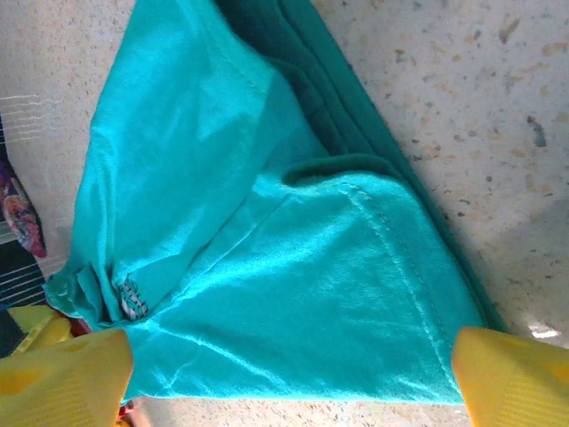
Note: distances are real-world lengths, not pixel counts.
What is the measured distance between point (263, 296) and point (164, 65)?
0.12m

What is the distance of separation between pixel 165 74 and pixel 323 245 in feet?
0.38

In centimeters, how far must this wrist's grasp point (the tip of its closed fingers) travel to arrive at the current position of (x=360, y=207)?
4.9

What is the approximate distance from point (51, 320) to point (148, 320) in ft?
0.76

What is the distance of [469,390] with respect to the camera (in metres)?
0.09

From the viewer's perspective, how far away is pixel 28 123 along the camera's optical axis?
0.43m

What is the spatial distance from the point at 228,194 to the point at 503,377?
124 millimetres

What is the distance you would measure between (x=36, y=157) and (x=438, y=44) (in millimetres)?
521

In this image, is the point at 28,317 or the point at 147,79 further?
the point at 28,317

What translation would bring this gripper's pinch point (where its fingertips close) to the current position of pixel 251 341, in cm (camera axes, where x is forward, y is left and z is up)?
(10.3, 2.1, -3.5)

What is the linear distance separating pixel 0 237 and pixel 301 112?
3.275 ft

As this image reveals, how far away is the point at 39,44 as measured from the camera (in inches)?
12.01

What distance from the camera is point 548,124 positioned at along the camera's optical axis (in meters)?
0.08

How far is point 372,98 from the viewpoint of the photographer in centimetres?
10.7

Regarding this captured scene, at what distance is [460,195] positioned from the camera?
0.321 feet

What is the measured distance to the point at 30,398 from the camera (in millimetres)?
60

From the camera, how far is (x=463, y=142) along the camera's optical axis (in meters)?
0.09

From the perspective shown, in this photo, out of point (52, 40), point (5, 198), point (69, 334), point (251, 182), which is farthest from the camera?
point (5, 198)

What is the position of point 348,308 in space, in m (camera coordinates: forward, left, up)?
(0.136, -0.025, -0.036)

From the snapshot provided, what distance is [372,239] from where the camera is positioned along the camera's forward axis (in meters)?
0.12

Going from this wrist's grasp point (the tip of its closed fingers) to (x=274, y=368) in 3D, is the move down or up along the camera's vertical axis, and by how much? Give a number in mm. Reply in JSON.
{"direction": "down", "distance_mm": 46}

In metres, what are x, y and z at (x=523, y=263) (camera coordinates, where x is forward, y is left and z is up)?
(0.092, -0.063, -0.012)

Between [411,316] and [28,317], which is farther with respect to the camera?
[28,317]

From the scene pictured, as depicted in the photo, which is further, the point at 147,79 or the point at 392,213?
the point at 147,79

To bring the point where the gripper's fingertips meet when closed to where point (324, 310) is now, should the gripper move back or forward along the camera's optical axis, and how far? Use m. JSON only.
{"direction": "forward", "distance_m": 0.053}

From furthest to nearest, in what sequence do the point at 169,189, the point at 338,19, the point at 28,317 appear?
the point at 28,317
the point at 169,189
the point at 338,19

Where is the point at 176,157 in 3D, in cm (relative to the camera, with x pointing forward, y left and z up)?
(18.9, 5.9, 3.2)
